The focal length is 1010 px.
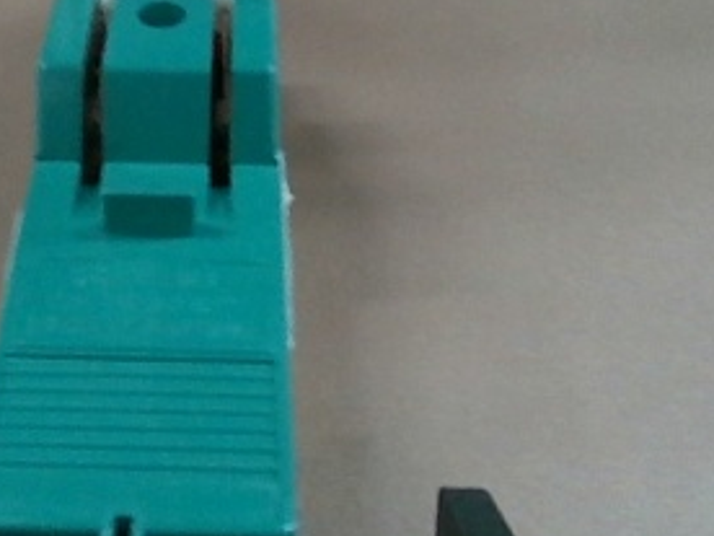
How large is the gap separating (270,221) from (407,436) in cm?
4.4

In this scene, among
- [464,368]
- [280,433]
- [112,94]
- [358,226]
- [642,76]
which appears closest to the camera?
[280,433]

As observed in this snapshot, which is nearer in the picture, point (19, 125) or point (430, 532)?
point (430, 532)

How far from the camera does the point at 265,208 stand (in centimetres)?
16.5

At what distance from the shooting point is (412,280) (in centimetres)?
20.1

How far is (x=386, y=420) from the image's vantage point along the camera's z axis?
177 millimetres

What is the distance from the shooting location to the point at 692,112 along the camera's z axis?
0.249 m

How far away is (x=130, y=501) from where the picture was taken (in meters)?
0.127

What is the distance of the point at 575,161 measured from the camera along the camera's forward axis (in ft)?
0.758

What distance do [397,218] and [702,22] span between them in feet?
0.392

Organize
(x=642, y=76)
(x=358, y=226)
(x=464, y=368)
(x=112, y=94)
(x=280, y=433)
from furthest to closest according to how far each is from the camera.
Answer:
(x=642, y=76) > (x=358, y=226) > (x=464, y=368) > (x=112, y=94) > (x=280, y=433)

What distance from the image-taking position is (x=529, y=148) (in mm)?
232

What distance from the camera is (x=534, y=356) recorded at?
19.0 cm

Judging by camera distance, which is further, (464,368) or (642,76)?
(642,76)

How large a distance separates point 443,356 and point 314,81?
86mm

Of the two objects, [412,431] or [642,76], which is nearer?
[412,431]

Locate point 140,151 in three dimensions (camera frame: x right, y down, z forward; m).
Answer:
(-0.037, -0.020, 0.167)

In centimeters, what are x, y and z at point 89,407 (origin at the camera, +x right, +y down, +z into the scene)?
(-3.6, 1.9, 13.5)

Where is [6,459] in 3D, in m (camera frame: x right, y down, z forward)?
(-0.046, 0.025, 0.128)

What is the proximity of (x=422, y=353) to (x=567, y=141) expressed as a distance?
0.245ft

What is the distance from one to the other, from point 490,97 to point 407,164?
0.114 ft

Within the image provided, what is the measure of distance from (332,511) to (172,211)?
0.176ft

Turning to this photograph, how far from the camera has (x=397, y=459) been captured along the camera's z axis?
17.2 cm
